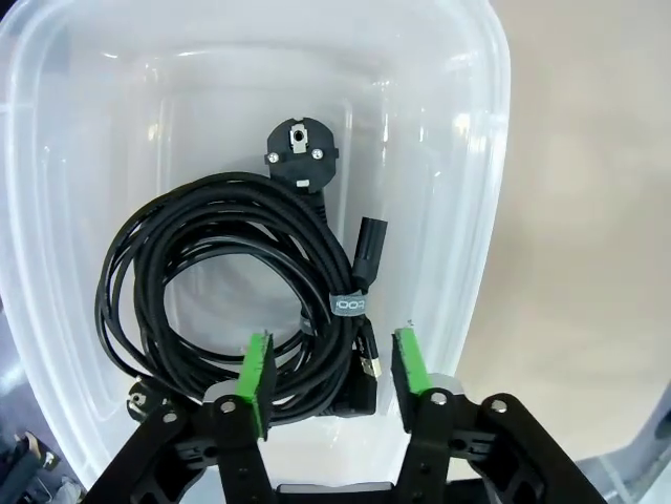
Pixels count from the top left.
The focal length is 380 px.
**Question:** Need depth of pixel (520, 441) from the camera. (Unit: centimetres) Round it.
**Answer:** Roughly 8 centimetres from the viewpoint.

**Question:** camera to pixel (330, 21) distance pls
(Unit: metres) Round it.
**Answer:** That's 0.19 metres.

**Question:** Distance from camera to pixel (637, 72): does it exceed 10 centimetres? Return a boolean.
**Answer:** True

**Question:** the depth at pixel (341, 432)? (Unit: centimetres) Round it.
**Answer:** 31 centimetres, roughly.

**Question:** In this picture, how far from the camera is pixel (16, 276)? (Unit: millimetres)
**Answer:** It's about 141 millimetres away.

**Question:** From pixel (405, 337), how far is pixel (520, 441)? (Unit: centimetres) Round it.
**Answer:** The distance is about 7 centimetres.

